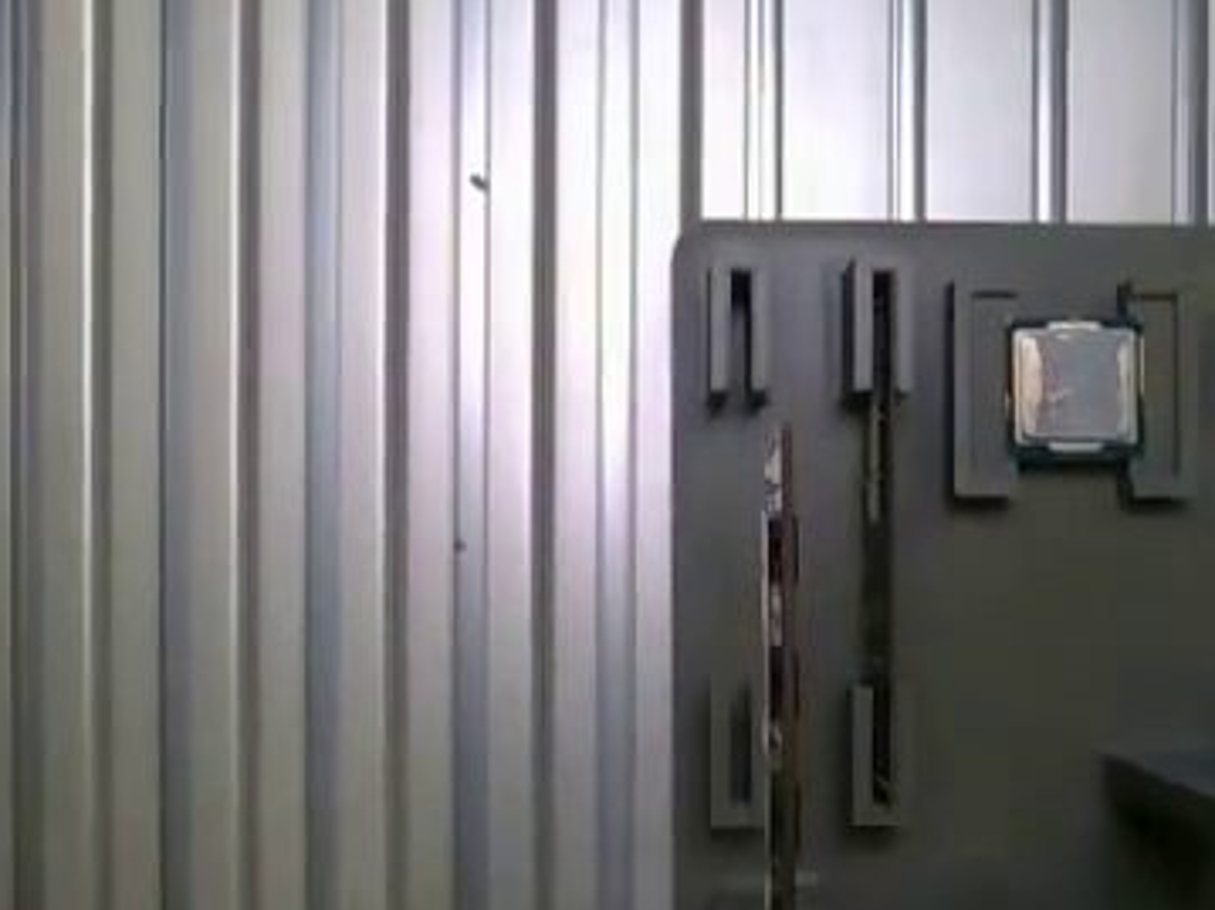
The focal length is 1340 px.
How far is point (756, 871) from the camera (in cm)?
35.3
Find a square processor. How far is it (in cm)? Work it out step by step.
Pixel: (1071, 370)
Edge pixels: (1076, 319), (1076, 461)
Size in pixels = 461 - 319 = 142 px
Actual size: about 3.7 cm
Distance = focal length * actual size / size in pixels = 1340 * 3.7 / 142 = 34.9 cm
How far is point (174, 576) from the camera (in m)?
0.359
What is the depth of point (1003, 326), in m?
0.348
